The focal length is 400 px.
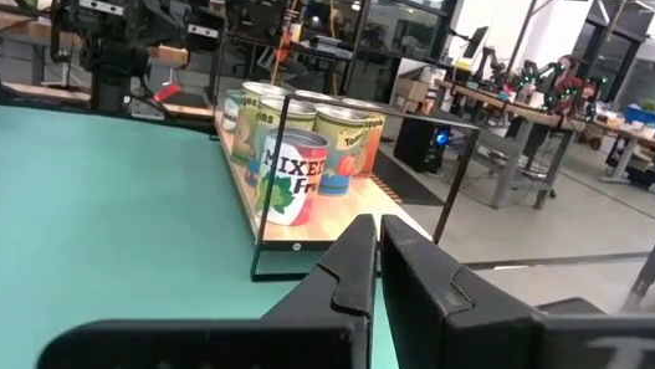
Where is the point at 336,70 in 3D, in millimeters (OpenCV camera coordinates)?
(111, -1372, 4802)

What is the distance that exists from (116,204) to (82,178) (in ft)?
0.224

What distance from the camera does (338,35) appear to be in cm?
477.4

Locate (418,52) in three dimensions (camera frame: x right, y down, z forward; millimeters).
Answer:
(1152, -1665, 4995)

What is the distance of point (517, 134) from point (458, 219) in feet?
3.086

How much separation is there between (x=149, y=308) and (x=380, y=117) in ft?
1.140

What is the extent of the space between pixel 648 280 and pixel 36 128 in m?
2.968

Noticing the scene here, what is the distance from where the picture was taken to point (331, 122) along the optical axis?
445mm

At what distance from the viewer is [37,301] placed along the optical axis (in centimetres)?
28.7

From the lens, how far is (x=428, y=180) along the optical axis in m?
3.420

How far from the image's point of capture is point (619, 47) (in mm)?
4431

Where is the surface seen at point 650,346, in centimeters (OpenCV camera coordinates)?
(2.8, 1.4, 3.4)

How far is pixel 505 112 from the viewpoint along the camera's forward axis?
3.185 metres

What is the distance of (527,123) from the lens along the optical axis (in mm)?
3020

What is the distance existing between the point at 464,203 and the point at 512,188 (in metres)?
0.579

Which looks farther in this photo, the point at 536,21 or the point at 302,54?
the point at 302,54

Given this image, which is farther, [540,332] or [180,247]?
[180,247]

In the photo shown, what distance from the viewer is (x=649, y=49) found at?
4.420 meters

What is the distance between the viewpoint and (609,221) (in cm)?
341.7

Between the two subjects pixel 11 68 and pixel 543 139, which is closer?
pixel 11 68

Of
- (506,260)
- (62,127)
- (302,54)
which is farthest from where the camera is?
(302,54)

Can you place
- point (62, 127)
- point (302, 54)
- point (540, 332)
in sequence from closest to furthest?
point (540, 332), point (62, 127), point (302, 54)

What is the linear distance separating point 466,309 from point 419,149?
365.7cm
